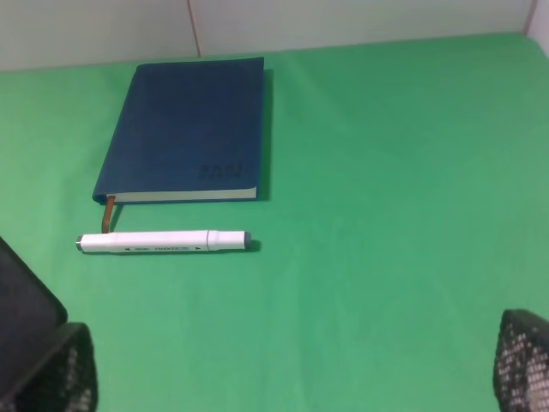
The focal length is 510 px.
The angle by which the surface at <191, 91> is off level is 1°.
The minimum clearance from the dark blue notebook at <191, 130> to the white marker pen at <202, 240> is 4.8 centimeters.
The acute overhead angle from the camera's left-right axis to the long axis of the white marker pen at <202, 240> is 4°.
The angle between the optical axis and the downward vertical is 43°.
